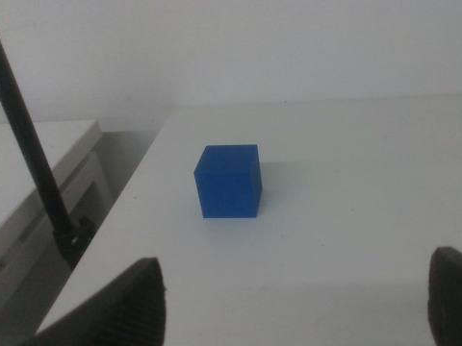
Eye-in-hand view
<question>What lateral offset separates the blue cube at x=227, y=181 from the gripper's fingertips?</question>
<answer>0.054 metres left.</answer>
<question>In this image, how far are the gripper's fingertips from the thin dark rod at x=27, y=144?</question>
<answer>0.390 metres.</answer>
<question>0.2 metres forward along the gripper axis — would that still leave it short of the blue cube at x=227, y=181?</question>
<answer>Yes.</answer>
